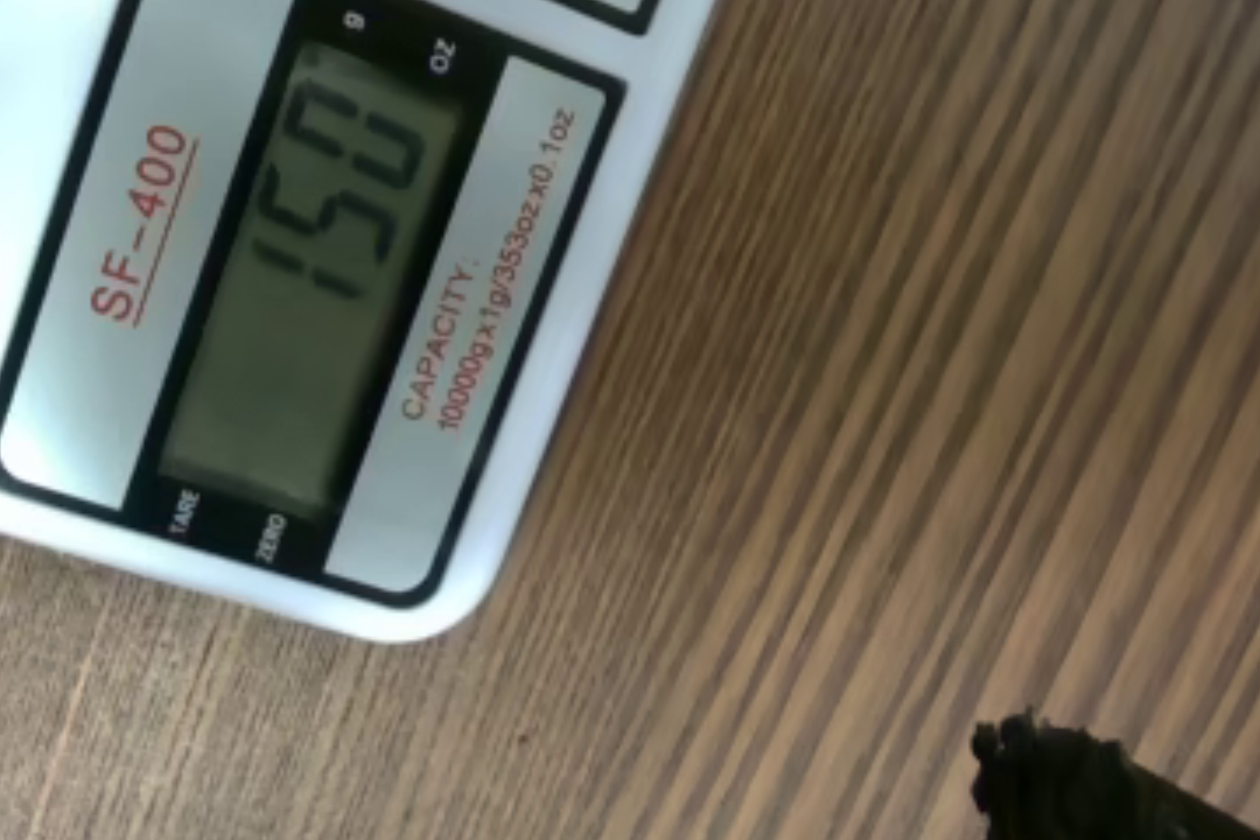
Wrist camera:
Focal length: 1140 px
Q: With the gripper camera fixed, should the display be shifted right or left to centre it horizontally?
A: Right.
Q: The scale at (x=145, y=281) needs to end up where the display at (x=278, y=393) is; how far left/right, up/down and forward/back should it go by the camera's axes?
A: Right 14 mm, down 13 mm, forward 4 mm.
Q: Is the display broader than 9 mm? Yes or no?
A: Yes.
